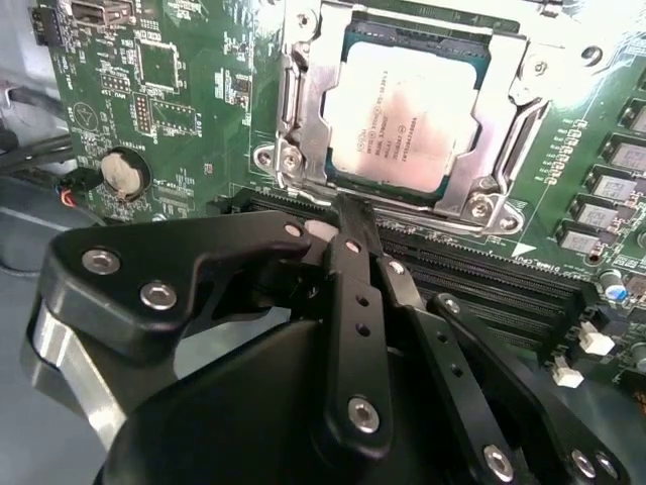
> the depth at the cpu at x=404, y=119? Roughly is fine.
0.13 m
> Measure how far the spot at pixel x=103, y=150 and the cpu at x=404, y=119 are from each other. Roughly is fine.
0.14 m
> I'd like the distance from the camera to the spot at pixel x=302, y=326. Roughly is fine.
0.09 m
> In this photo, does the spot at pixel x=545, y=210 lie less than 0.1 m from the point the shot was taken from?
no
